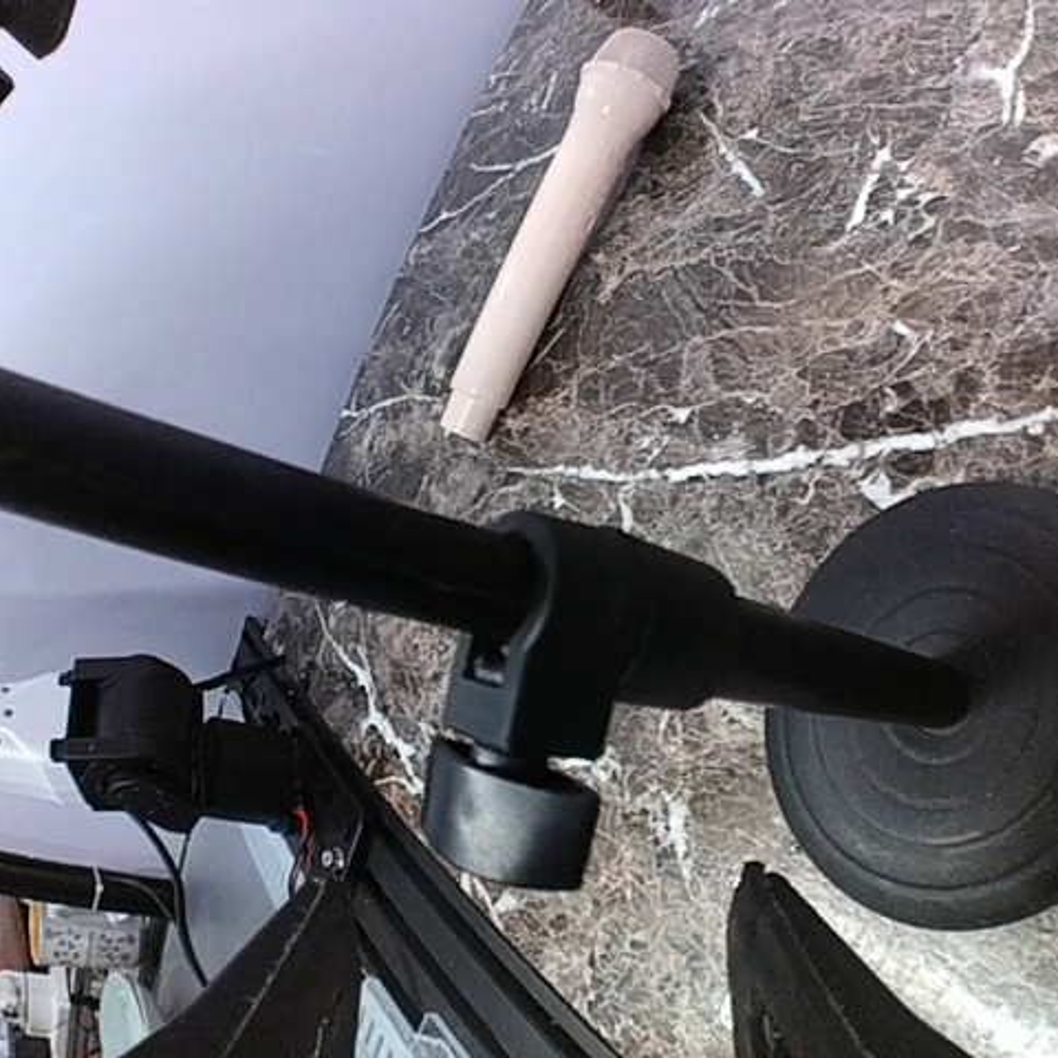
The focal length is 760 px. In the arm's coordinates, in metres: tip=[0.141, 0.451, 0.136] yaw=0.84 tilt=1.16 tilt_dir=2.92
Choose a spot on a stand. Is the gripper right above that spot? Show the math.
Stand: pixel (585, 618)
Spot straight below the gripper: (881, 881)
Offset right in the picture: about 0.024 m (as if seen from straight overhead; perspective puts the point's pixel left of the landing spot)
Offset up in the picture: about 0.033 m
Picture right, in the arm's axes = (cos(yaw), sin(yaw)) = (cos(0.84), sin(0.84)) = (0.667, 0.745)
Picture up, in the arm's axes = (-sin(yaw), cos(yaw)) = (-0.745, 0.667)
Move = offset right * picture right + offset up * picture up = 0.024 * (0.667, 0.745) + 0.033 * (-0.745, 0.667) = (-0.009, 0.040) m
Goal = tip + move = (0.141, 0.451) + (-0.009, 0.040) = (0.132, 0.491) m
Distance to move = sqrt((-0.009)^2 + 0.040^2) = 0.041 m
Lined up (within 0.02 m)? 0.041 >= 0.02, so no
